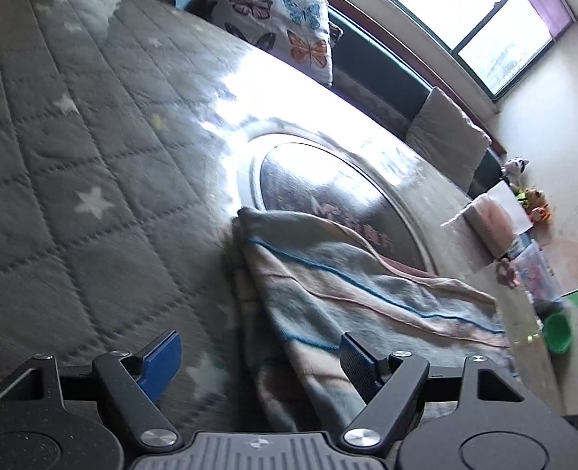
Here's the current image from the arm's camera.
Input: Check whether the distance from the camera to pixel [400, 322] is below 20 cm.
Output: no
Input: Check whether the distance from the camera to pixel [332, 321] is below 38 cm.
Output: yes
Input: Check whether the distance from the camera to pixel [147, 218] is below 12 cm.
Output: no
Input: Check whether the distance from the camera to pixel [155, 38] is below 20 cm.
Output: no
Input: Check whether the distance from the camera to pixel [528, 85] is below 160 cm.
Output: no
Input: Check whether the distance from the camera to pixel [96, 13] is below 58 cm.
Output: yes
